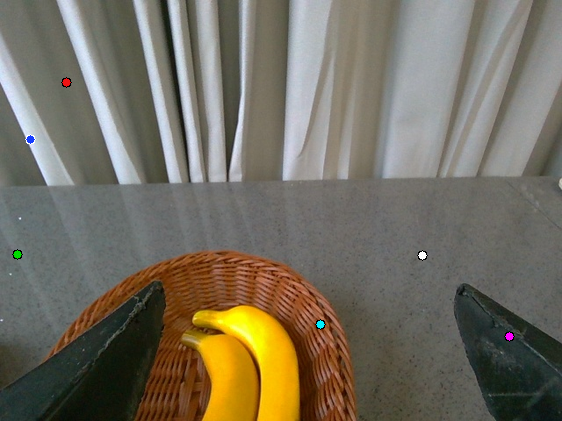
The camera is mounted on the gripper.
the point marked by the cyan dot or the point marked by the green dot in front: The point marked by the cyan dot.
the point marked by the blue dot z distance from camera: 60 cm.
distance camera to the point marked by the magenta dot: 8 cm.
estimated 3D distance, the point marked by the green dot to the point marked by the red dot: 30 cm.
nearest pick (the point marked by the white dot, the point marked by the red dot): The point marked by the white dot.
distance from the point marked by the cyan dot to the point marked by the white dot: 24 cm.
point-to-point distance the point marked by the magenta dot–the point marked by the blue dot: 74 cm.
